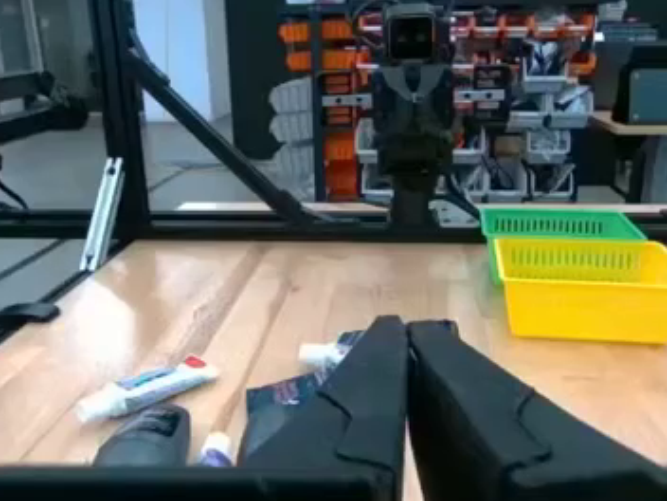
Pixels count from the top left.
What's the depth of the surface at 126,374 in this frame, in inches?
~19.2 inches.

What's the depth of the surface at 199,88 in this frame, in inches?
~151.9 inches.

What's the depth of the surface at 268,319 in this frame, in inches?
~22.5 inches.

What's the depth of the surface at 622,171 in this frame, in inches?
~87.1 inches.

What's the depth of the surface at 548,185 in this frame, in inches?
~79.4 inches.

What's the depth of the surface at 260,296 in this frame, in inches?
~24.3 inches.

